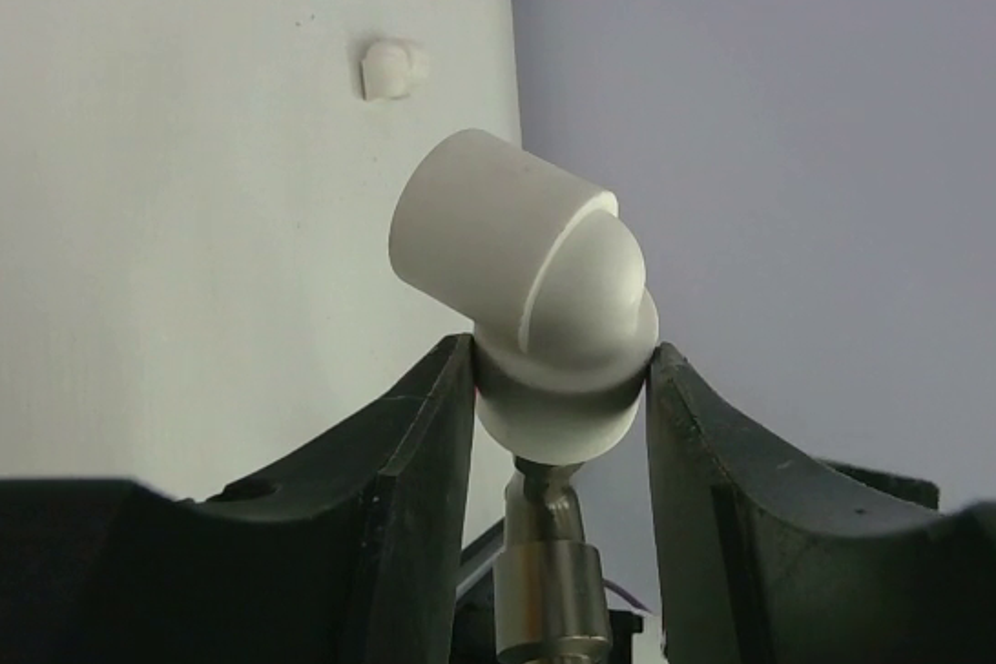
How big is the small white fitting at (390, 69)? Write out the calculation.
Physical size ≈ 5.2 cm
Edge pixels: (362, 69), (427, 69)
Size in pixels = 427 − 362 = 65 px
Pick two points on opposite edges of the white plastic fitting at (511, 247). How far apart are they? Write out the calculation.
Physical size ≈ 6.8 cm
Edge pixels: (448, 137), (622, 437)
Size in pixels = √((622 − 448)² + (437 − 137)²) = 347 px
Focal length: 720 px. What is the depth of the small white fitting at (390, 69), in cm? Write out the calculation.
Depth = focal length × physical size ÷ size in pixels = 720 × 5.2 ÷ 65 = 57.6 cm
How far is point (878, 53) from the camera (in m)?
0.76
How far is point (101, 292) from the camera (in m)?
0.33
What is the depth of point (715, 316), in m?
0.82
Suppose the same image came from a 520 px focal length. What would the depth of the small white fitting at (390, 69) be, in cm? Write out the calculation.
Depth = focal length × physical size ÷ size in pixels = 520 × 5.2 ÷ 65 = 41.6 cm
